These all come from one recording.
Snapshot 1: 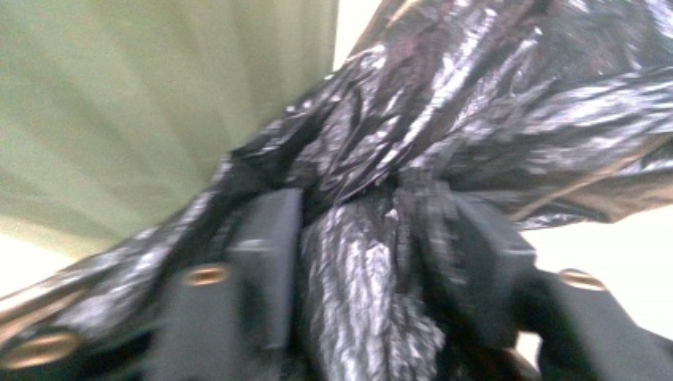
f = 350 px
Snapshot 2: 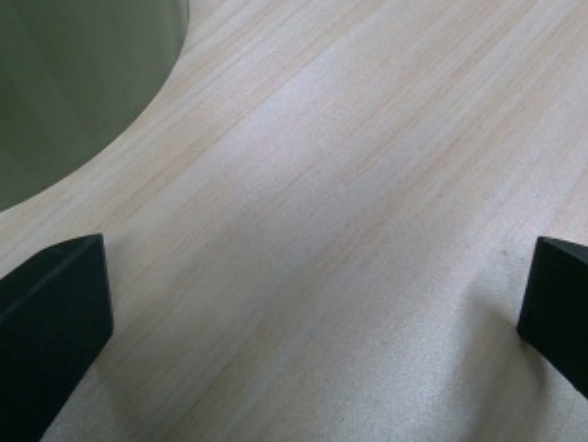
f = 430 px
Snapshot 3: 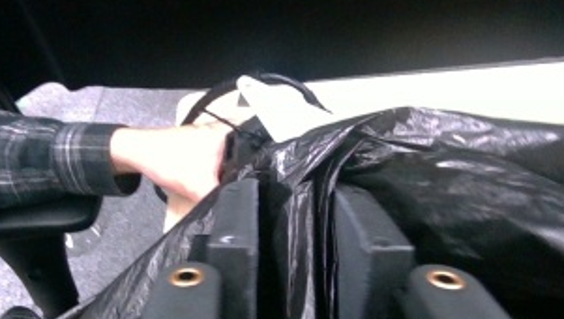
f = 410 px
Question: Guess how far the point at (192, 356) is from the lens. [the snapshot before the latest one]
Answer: 9.3 centimetres

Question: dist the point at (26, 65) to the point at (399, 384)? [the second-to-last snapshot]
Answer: 10.2 centimetres

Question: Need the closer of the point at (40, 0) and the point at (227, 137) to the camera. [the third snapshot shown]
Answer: the point at (227, 137)

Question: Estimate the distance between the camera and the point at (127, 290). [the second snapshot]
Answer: 9.9 centimetres

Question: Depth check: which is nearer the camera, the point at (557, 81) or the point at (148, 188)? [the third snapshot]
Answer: the point at (557, 81)

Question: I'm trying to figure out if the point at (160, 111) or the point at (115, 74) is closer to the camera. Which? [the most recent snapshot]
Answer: the point at (115, 74)

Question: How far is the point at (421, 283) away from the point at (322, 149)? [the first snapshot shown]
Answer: 5.3 centimetres

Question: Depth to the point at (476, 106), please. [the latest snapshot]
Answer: 49.8 centimetres

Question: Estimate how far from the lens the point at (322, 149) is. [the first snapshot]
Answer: 11.5 centimetres

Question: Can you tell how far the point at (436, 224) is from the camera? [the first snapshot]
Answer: 9.3 centimetres

